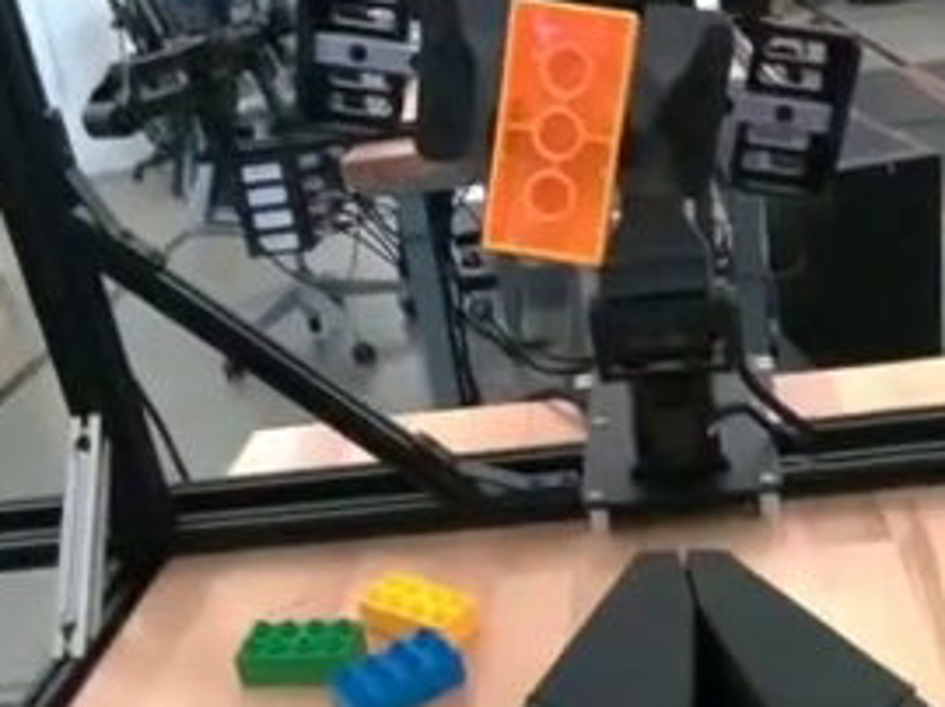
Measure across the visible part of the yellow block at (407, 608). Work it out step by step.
Physical span ~ 6.5 cm
Opposite edges: (361, 604), (473, 614)
Span in pixels = sqrt((473 - 361)**2 + (614 - 604)**2) = 112 px
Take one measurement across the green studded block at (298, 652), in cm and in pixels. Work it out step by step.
Physical span ~ 7.1 cm
Opposite edges: (239, 652), (365, 652)
Span in pixels = 365 - 239 = 126 px
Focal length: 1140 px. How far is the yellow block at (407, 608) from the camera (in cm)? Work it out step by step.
Depth = focal length * physical span / span in pixels = 1140 * 6.5 / 112 = 66.2 cm
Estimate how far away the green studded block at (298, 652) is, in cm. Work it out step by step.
Depth = focal length * physical span / span in pixels = 1140 * 7.1 / 126 = 64.2 cm
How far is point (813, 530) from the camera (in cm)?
68.3
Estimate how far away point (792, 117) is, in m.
0.397
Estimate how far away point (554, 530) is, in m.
0.723
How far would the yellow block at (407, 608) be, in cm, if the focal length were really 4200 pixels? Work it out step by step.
Depth = focal length * physical span / span in pixels = 4200 * 6.5 / 112 = 243.8 cm
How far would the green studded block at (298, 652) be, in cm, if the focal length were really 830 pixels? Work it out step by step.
Depth = focal length * physical span / span in pixels = 830 * 7.1 / 126 = 46.8 cm
